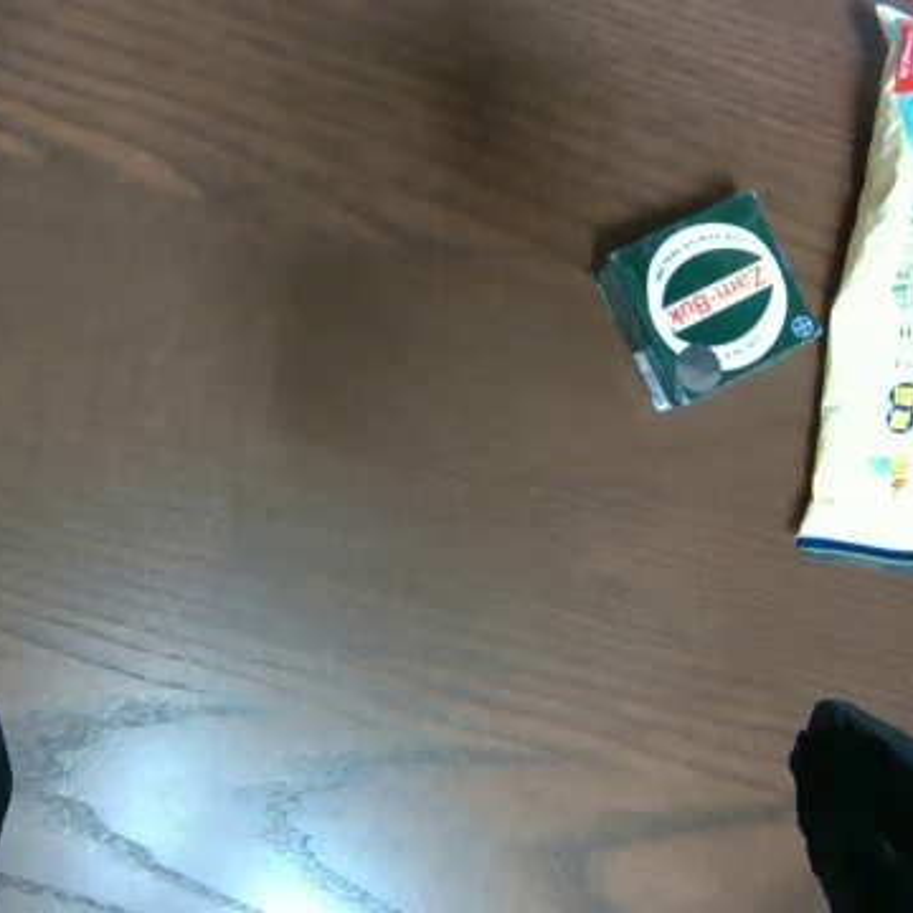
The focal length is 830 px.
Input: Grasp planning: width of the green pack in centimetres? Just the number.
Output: 6.5
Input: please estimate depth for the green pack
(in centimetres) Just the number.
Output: 30.4
